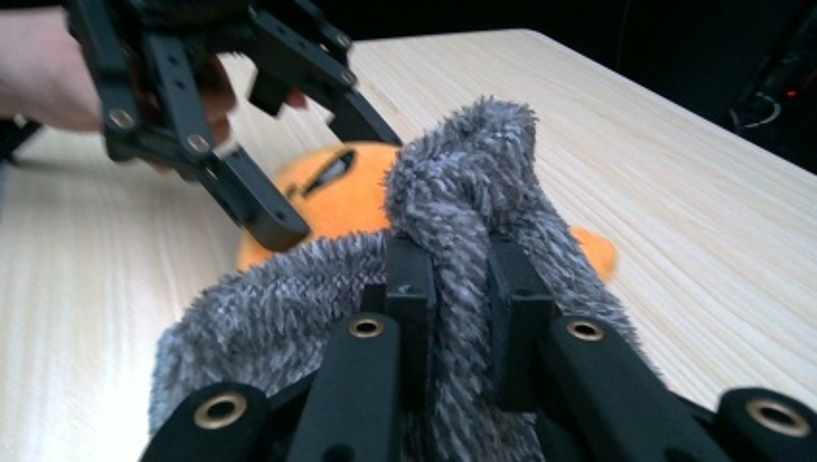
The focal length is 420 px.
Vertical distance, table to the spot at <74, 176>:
0 cm.
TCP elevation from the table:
10 cm.
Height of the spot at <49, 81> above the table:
10 cm.
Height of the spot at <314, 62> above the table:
11 cm.
